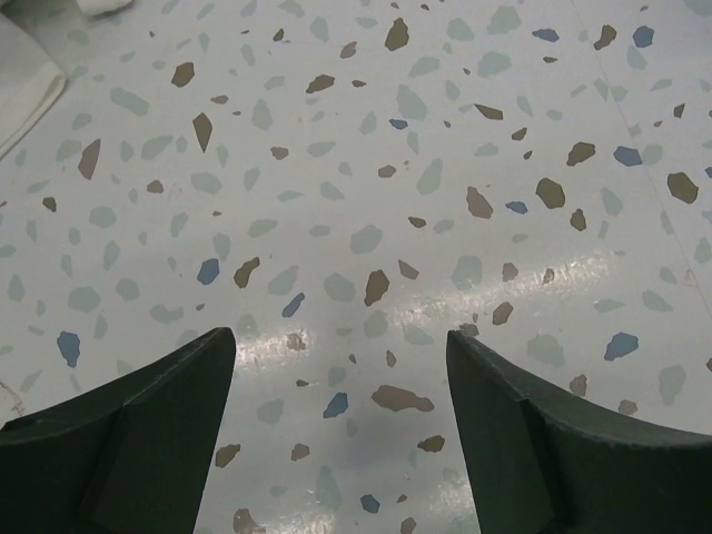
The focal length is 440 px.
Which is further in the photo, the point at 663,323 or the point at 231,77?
the point at 231,77

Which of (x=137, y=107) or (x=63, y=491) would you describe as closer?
(x=63, y=491)

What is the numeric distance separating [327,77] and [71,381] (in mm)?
231

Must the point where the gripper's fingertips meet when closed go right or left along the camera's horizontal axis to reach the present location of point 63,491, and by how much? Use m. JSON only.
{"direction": "left", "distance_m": 0.035}

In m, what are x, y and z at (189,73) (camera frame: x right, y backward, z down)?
(-0.112, -0.279, -0.127)

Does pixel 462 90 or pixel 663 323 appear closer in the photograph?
pixel 663 323

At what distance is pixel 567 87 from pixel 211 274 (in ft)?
0.77

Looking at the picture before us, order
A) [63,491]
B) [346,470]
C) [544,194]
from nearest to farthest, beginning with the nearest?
[63,491] → [346,470] → [544,194]

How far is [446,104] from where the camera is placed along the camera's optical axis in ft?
0.85

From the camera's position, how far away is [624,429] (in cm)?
6.8

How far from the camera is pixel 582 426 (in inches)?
2.77

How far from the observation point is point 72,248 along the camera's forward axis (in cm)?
25.6

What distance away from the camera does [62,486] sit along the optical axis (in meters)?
0.06

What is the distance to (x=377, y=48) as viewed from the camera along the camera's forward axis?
272 millimetres

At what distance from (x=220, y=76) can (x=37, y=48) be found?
0.419ft

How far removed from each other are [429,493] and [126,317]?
188 mm

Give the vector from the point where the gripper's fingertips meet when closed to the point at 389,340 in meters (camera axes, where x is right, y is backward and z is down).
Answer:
(0.022, -0.080, 0.013)

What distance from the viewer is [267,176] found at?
10.10 inches

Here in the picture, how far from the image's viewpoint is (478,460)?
0.362 feet

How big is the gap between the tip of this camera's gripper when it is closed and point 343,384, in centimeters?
8.4

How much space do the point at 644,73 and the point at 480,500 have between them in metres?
0.26

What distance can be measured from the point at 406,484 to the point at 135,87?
0.949 ft

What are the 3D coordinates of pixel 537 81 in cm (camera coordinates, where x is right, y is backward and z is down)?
(10.5, -25.8, -11.3)

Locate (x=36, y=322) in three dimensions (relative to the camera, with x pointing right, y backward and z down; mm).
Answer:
(-188, -247, 30)

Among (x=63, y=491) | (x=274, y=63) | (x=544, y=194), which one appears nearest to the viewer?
(x=63, y=491)

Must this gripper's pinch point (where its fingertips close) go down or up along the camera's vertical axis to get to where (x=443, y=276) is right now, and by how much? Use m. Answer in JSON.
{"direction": "up", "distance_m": 0.021}

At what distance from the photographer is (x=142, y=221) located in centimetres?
25.6
